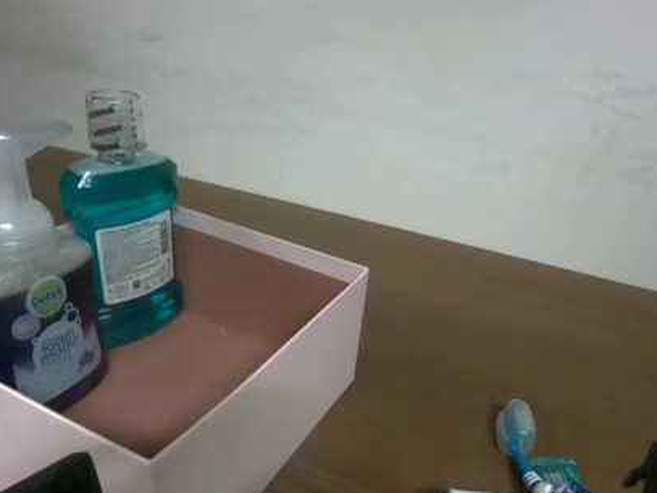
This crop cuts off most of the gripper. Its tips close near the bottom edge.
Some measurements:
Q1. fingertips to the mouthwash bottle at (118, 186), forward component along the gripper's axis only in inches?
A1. 9.8 in

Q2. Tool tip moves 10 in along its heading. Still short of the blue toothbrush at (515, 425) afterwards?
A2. no

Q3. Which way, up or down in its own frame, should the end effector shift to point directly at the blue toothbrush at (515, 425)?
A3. down

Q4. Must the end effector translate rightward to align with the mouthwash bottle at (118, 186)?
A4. no

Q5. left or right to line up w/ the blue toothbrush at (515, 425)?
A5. right

